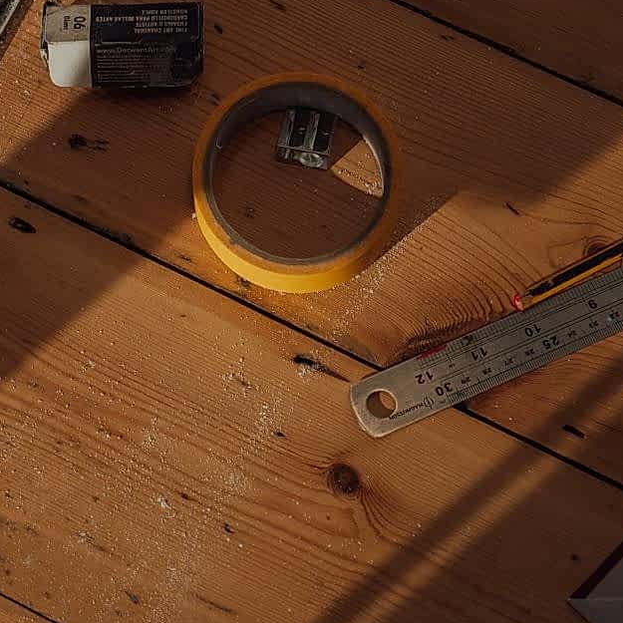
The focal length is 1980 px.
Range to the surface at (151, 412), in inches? 32 inches
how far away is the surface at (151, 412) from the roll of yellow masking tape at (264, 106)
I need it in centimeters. 13 centimeters
